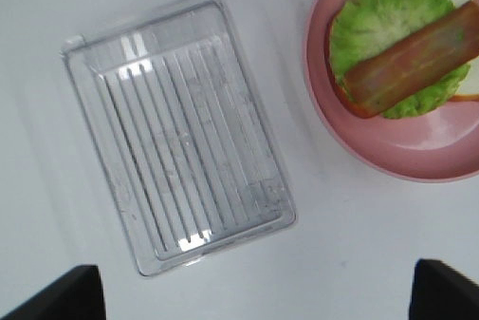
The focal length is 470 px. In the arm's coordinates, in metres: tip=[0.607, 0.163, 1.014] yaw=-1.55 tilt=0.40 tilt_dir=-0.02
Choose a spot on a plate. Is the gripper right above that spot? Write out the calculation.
Plate: pixel (457, 141)
Spot straight below the gripper: (243, 220)
Offset right in the picture ≈ 0.188 m
Offset up in the picture ≈ 0.073 m
Picture right, in the arm's axes = (cos(yaw), sin(yaw)) = (cos(-1.55), sin(-1.55)) = (0.021, -1.000)
Picture up, in the arm's axes = (-sin(yaw), cos(yaw)) = (1.000, 0.021)
Move = offset right * picture right + offset up * picture up = 0.188 * (0.021, -1.000) + 0.073 * (1.000, 0.021) = (0.077, -0.186) m
Goal = tip + move = (0.607, 0.163) + (0.077, -0.186) = (0.684, -0.023) m
Length of the move = sqrt(0.077^2 + (-0.186)^2) = 0.201 m
Lined up (within 0.02 m)? 0.201 >= 0.02, so no
